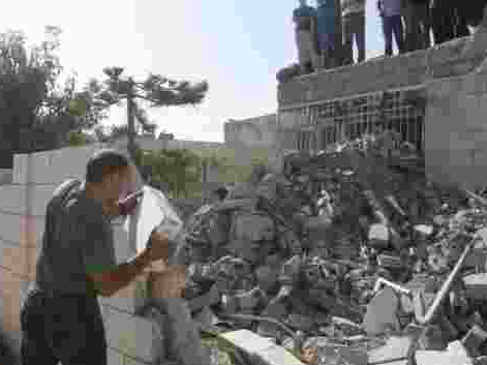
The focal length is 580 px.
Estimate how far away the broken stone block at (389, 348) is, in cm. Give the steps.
Opposite edges: (367, 353), (410, 345)
Physical size ~ 31.0 cm
Size in pixels = sqrt((410 - 367)**2 + (353 - 345)**2) = 44 px
Depth = focal length * physical size / size in pixels = 580 * 31.0 / 44 = 408.6 cm
